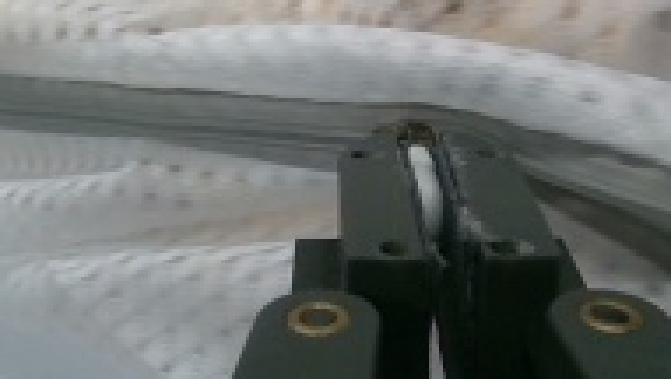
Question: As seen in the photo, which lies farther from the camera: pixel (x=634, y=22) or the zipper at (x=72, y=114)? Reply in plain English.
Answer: The zipper at (x=72, y=114) is deeper.

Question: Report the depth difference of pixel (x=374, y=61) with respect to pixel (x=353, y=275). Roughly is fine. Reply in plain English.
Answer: Close to 1 inch.

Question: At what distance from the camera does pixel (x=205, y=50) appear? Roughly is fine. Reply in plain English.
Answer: Estimated at 5 inches.

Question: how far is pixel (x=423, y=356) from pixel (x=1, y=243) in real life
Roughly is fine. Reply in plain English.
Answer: The distance is about 4 inches.

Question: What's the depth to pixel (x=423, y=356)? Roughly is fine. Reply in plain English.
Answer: 3 inches or so.

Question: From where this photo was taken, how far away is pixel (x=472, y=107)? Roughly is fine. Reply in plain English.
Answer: The camera is 4 inches from pixel (x=472, y=107).

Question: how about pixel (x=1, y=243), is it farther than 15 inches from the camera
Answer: No

